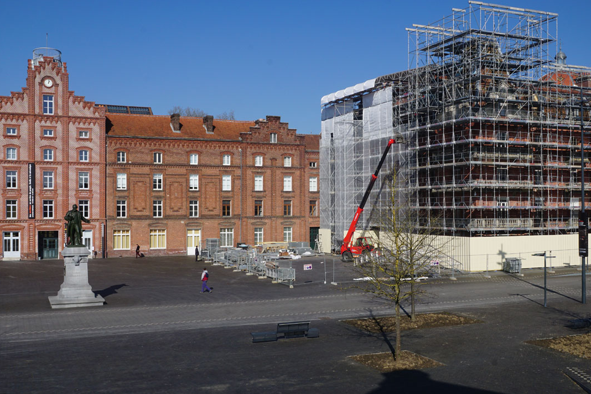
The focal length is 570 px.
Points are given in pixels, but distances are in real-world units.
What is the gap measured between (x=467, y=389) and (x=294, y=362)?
531 cm

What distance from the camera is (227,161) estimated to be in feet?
192

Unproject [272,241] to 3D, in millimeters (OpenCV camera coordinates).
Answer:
(-2420, 4706, 59872)

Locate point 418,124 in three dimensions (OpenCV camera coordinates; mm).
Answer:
(9934, -5869, 45574)

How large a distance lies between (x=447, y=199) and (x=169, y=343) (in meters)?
28.7

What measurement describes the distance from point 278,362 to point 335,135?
40320mm

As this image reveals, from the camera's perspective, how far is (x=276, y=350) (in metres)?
19.1

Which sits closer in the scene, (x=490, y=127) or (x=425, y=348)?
(x=425, y=348)

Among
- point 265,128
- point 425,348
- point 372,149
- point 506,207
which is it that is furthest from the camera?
point 265,128

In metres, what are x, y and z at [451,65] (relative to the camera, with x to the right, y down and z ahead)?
(11.79, -9.99, 42.75)

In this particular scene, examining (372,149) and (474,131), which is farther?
(372,149)

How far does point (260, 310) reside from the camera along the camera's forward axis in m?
27.0

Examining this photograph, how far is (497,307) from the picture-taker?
27.2 meters

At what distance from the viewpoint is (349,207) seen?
2107 inches

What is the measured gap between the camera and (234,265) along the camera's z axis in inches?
1757

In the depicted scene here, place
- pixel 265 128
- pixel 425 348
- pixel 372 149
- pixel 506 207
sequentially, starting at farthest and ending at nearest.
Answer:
1. pixel 265 128
2. pixel 372 149
3. pixel 506 207
4. pixel 425 348

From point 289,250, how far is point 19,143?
2598cm

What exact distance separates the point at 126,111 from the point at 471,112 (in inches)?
1434

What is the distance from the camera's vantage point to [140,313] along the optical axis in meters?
26.2

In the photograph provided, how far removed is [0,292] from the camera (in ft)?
106

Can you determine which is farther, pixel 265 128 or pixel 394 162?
pixel 265 128

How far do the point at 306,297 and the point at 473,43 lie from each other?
77.6ft

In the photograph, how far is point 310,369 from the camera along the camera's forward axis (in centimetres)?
1665
